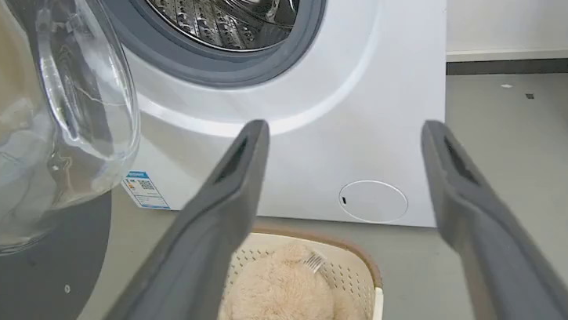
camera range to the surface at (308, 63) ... 50.3 cm
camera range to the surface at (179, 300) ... 7.0 cm
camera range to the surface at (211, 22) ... 82.8 cm
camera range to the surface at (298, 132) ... 57.3 cm
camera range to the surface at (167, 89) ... 61.6 cm
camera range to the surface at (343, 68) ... 49.0 cm
